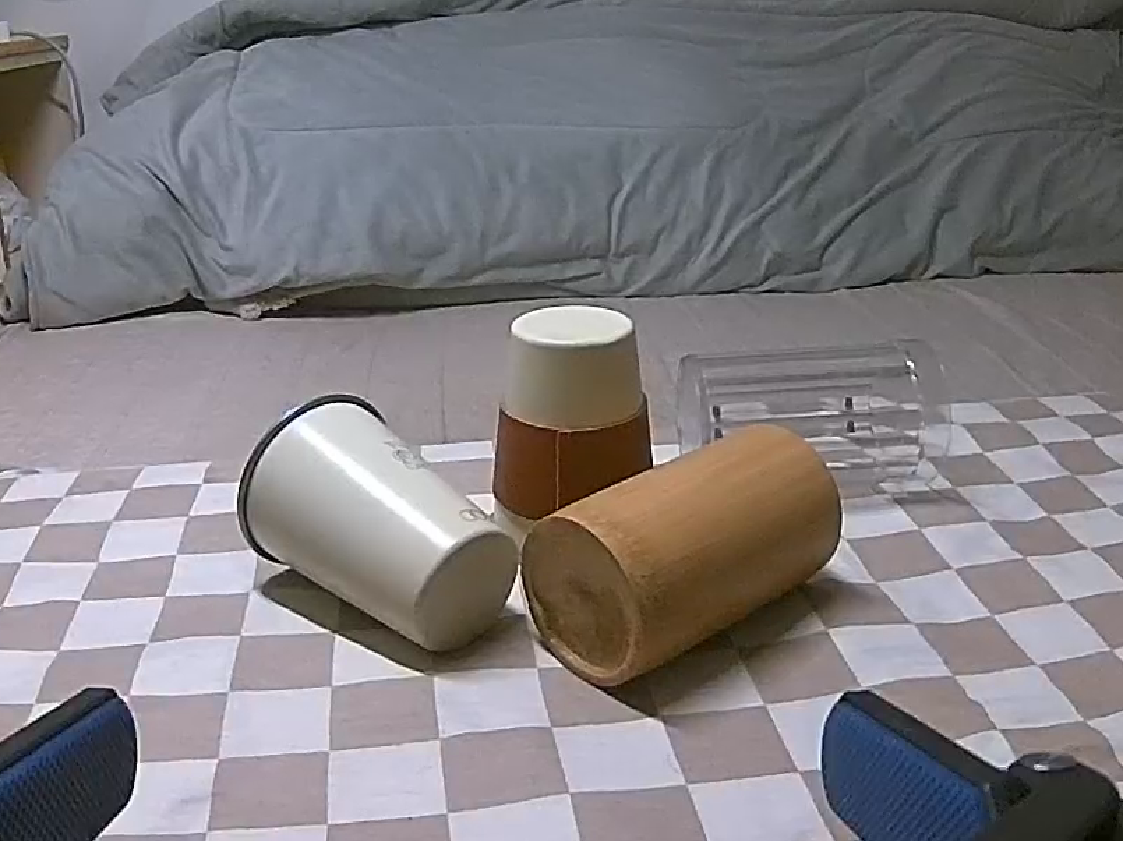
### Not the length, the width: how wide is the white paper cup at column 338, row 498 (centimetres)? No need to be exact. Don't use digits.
Seven centimetres.

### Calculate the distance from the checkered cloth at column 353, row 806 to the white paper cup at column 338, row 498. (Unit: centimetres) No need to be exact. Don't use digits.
Thirteen centimetres.

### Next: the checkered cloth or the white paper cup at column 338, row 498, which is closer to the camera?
The checkered cloth.

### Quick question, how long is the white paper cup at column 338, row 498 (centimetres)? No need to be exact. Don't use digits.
Twelve centimetres.

